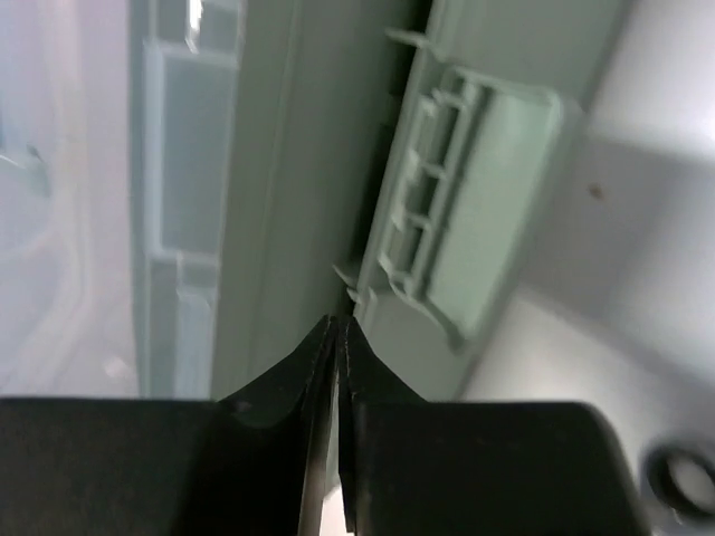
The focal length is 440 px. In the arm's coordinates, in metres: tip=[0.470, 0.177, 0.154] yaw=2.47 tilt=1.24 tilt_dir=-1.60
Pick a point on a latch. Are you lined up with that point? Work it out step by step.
Latch: at (475, 212)
Spot straight below the gripper: (579, 305)
Offset right in the picture ~ 0.019 m (as if seen from straight overhead; perspective puts the point's pixel left of the landing spot)
Offset up in the picture ~ 0.038 m
Picture right, in the arm's axes = (cos(yaw), sin(yaw)) = (cos(2.47), sin(2.47)) = (-0.783, 0.622)
Picture up, in the arm's axes = (-sin(yaw), cos(yaw)) = (-0.622, -0.783)
Move = offset right * picture right + offset up * picture up = 0.019 * (-0.783, 0.622) + 0.038 * (-0.622, -0.783) = (-0.039, -0.018) m
Target = tip + move = (0.470, 0.177) + (-0.039, -0.018) = (0.431, 0.159) m
Length of the move = sqrt((-0.039)**2 + (-0.018)**2) = 0.043 m
Lined up (within 0.02 m)? 0.043 >= 0.02, so no
